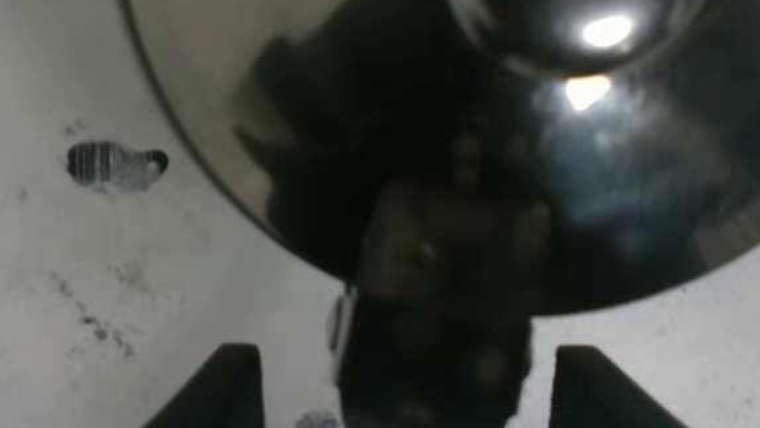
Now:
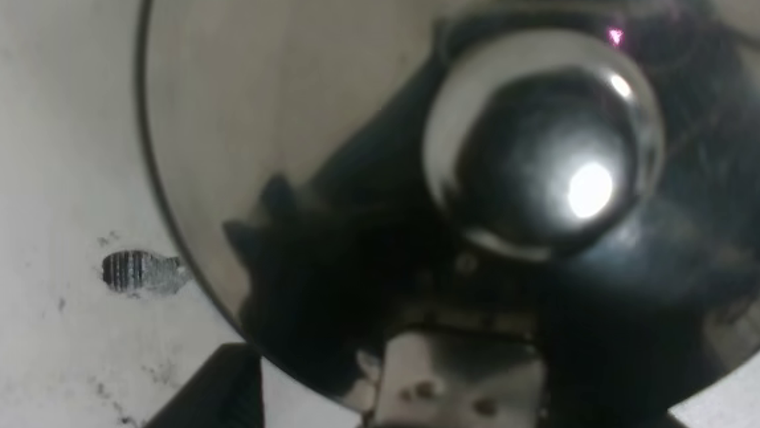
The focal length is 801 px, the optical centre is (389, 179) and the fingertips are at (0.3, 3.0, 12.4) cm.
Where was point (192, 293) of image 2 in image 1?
[164, 190]
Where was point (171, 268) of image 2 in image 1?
[141, 163]
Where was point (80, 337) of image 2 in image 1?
[42, 231]
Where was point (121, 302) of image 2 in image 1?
[86, 197]
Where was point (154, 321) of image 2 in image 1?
[121, 218]
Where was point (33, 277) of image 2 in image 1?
out of view
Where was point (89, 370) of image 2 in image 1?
[51, 267]
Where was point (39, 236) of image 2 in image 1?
[0, 122]
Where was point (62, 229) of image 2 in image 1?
[26, 116]
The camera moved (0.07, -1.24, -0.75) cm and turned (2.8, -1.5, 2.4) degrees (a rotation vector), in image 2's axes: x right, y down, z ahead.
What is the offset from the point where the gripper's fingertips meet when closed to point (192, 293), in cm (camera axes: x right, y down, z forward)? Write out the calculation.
Match in image 1: (164, 190)
Lens distortion: small
Corrected for the turn = (164, 190) rotated by (-2.8, 1.5, -2.4) degrees = (187, 238)
Shift in y = 238 - 293 = -55 px
Pixels from centre = 238 - 179 = 59 px
Depth = (focal length * move down - pixels from centre * move ahead) / shift = (801 * (-1.24) - 59 * (-0.75)) / (-55) = (-993.24 - (-44.25)) / (-55) = -948.99 / (-55) = 17.3 cm
Right of the camera = (x - centre x) * depth / focal length = (192 - 389) * 17.3 / 801 = -4.3 cm
Down from the camera = (y - centre y) * depth / focal length = (293 - 179) * 17.3 / 801 = 2.5 cm
Offset = (right, down, depth) - fingertips = (-4.3, 2.5, 17.3) - (0.3, 3.0, 12.4) = (-4.6, -0.5, 4.9) cm
Is that point where the fingertips would close? no
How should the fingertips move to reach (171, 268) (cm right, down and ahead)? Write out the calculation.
Match in image 1: (141, 163)
Lens distortion: small
Corrected for the turn = (141, 163) rotated by (-2.8, 1.5, -2.4) degrees = (164, 212)
Shift in y = 212 - 268 = -56 px
Pixels from centre = 212 - 179 = 33 px
Depth = (focal length * move down - pixels from centre * move ahead) / shift = (801 * (-1.24) - 33 * (-0.75)) / (-56) = (-993.24 - (-24.75)) / (-56) = -968.49 / (-56) = 17.3 cm
Right of the camera = (x - centre x) * depth / focal length = (171 - 389) * 17.3 / 801 = -4.7 cm
Down from the camera = (y - centre y) * depth / focal length = (268 - 179) * 17.3 / 801 = 1.9 cm
Offset = (right, down, depth) - fingertips = (-4.7, 1.9, 17.3) - (0.3, 3.0, 12.4) = (-5.0, -1.1, 4.9) cm
Is that point where the fingertips would close? no
